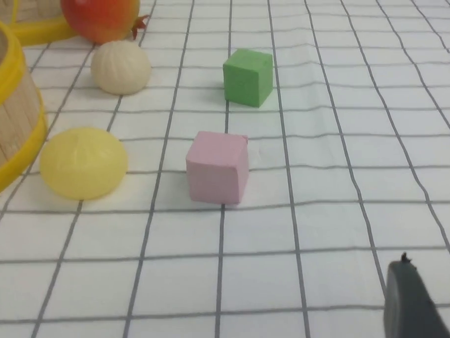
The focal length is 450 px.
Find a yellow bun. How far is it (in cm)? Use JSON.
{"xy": [83, 166], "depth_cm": 29.1}
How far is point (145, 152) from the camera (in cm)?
35.1
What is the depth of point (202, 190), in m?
0.306
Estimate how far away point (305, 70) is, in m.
0.449
